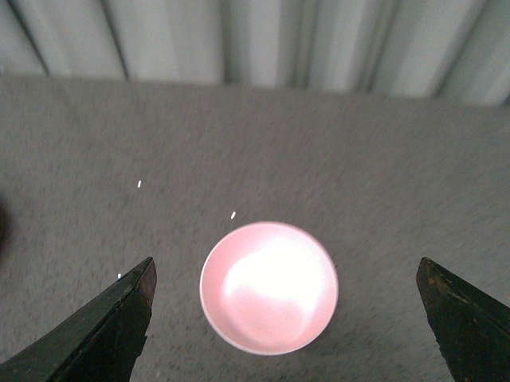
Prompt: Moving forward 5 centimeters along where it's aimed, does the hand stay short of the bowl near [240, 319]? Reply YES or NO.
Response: YES

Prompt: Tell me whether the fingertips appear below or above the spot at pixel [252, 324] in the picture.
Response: above

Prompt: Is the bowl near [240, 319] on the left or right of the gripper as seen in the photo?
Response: left

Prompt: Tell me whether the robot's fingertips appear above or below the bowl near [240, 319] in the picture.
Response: above

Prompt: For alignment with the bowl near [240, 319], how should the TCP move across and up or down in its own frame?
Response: left: 2.2 centimeters, then down: 17.9 centimeters

